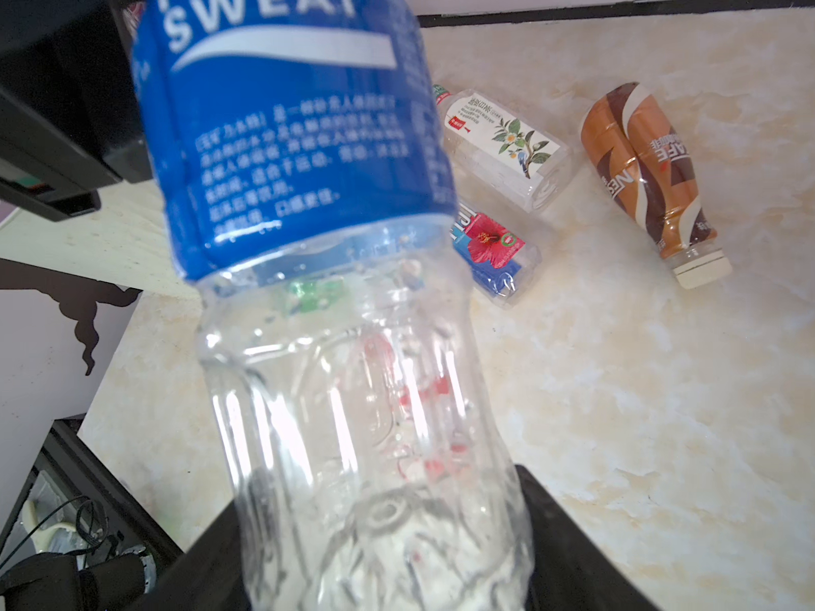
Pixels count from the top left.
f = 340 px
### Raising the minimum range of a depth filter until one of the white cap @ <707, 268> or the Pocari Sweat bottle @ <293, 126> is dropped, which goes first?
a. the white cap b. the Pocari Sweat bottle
b

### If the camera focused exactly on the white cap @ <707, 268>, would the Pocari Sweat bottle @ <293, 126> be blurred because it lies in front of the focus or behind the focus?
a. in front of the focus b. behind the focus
a

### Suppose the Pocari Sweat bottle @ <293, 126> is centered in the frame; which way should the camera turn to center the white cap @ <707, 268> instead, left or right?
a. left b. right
b

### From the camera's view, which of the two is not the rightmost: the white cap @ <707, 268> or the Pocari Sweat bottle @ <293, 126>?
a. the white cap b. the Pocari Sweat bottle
b

